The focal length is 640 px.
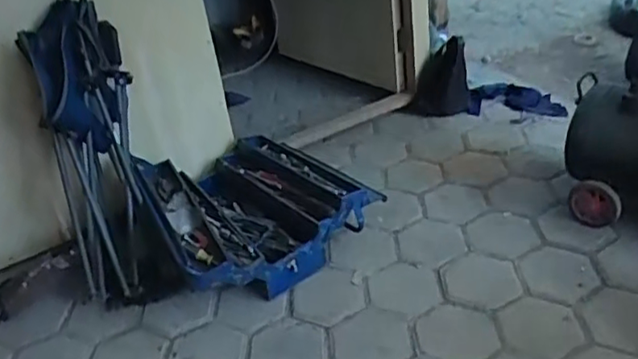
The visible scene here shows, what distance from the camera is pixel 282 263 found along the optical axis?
1668 mm

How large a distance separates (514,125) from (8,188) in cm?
150.0

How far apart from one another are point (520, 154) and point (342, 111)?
0.828 m

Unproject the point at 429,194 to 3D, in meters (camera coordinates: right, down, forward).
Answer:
(0.333, 0.045, 1.912)

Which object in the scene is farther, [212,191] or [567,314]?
[212,191]

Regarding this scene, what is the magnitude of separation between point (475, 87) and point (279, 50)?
3.265 feet

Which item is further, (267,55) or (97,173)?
(267,55)

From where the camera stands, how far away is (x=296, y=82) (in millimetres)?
2500

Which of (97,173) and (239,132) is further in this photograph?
(239,132)

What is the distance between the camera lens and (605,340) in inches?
56.26

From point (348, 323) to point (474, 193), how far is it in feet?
1.914

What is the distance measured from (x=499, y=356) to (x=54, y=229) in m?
1.275

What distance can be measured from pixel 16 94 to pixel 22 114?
0.194 ft

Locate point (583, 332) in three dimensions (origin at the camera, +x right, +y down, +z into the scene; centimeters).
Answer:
(60.6, 34.9, 145.7)

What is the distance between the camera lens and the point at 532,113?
2.037 m

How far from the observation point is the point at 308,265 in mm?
1687

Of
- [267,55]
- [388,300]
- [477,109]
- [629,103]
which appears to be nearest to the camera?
[629,103]

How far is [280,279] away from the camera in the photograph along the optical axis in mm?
1662

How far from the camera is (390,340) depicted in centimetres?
151.5

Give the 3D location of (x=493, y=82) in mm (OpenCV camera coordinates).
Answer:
(618, -344, 2255)

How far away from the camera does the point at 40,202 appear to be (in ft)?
5.865

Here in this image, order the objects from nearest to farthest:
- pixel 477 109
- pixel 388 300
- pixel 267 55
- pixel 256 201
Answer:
pixel 388 300, pixel 256 201, pixel 477 109, pixel 267 55

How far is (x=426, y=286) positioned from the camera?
163.1 centimetres
